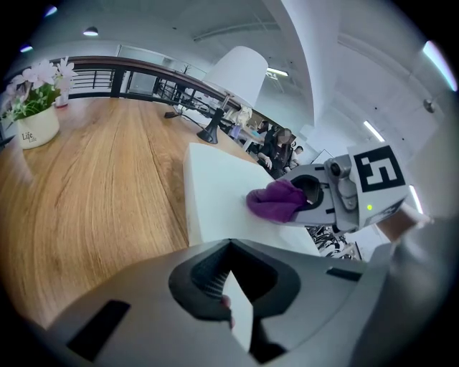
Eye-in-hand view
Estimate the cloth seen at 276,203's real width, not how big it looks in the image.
6.7 centimeters
